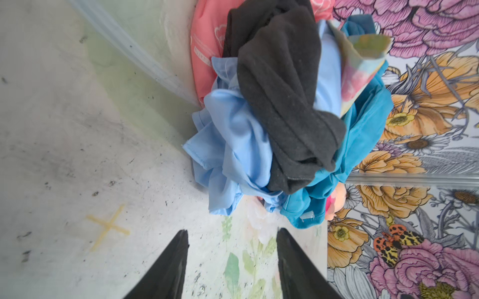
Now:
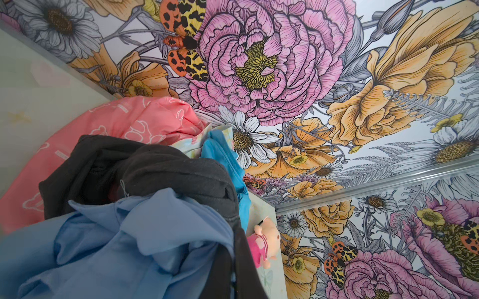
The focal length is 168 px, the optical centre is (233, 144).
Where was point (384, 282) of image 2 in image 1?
[451, 277]
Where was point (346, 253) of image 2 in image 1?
[406, 237]
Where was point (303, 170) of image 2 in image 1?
[393, 135]
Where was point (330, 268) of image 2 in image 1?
[381, 247]
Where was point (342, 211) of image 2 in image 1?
[413, 197]
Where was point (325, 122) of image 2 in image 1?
out of view
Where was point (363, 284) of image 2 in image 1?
[421, 272]
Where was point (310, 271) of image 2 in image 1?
[354, 242]
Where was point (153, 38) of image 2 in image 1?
out of view
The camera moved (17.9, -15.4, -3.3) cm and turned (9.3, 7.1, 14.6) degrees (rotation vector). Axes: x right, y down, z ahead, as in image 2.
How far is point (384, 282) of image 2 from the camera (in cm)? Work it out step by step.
Same point in image 1: (451, 277)
Lens distortion: small, but non-square pixels can throw off triangulation
Estimated depth ≈ 59.3 cm
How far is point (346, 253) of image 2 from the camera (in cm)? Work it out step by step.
Same point in image 1: (406, 237)
Lens distortion: small, but non-square pixels can throw off triangulation
Estimated depth ≈ 69.3 cm
